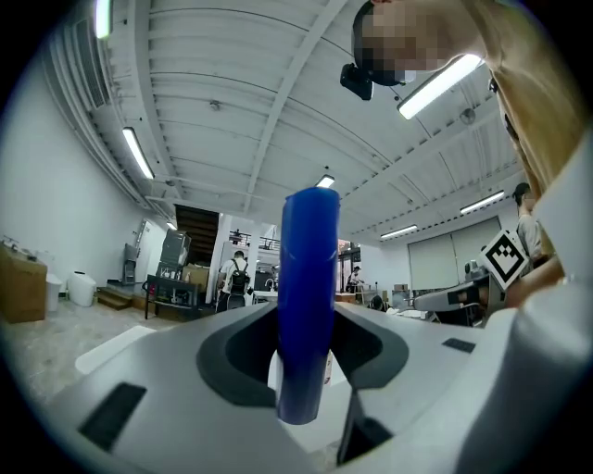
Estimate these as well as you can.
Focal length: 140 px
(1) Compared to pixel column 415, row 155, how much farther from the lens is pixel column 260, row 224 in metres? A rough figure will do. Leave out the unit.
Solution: 2.0
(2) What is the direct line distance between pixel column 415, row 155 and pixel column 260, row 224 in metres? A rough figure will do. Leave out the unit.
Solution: 3.4
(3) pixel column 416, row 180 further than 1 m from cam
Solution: yes
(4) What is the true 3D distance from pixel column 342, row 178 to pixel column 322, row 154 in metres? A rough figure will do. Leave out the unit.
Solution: 0.6
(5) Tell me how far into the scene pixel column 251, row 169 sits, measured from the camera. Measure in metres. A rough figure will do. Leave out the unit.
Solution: 2.2
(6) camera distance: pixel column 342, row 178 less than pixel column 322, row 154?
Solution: no
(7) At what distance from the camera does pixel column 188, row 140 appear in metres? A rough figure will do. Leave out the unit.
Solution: 1.5
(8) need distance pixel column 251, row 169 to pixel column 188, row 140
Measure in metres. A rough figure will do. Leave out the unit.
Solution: 1.1
